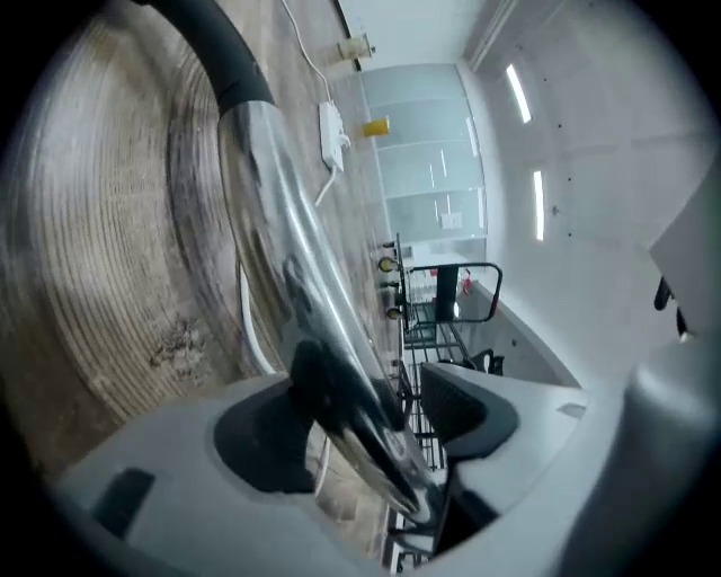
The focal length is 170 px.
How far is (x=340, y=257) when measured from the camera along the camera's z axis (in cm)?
46.0

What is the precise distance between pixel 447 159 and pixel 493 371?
12.433 ft

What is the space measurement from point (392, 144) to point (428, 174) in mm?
969

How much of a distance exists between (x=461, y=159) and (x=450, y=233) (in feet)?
5.363

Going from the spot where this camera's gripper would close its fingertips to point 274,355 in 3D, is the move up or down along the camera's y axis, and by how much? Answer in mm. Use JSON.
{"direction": "down", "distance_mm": 32}

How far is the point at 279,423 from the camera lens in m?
0.055

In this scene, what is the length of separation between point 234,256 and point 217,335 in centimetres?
7.7

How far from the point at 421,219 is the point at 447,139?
6.049 feet

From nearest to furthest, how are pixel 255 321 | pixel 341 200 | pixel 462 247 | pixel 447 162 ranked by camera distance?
pixel 255 321 → pixel 341 200 → pixel 447 162 → pixel 462 247

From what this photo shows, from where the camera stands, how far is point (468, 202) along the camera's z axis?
3.110 m

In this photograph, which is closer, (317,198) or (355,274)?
(317,198)

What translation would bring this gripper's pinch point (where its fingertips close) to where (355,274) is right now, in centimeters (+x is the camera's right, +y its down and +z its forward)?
(-4.1, -8.9, 49.0)

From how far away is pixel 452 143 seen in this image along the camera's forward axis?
269.5cm

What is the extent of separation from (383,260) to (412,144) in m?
3.309

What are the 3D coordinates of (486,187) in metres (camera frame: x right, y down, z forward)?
(2.605, -2.079, 2.906)

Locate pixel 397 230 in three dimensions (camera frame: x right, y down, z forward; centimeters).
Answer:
(70.7, -117.8, 359.1)

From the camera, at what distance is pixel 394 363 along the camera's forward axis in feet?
4.801

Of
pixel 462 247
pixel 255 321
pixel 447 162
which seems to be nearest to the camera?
pixel 255 321

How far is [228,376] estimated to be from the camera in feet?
0.389

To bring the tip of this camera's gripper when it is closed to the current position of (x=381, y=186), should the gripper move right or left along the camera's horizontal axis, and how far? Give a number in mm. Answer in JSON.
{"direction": "right", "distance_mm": 342}

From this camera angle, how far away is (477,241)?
3.559 metres

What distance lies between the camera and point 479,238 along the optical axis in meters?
3.343

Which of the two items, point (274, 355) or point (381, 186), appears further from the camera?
point (381, 186)

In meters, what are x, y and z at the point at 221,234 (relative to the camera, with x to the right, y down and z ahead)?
(-0.135, -0.047, 0.130)

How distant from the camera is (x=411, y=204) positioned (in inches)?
131.65

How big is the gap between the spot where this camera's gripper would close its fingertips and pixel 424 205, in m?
3.835

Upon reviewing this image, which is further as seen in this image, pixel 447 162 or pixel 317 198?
pixel 447 162
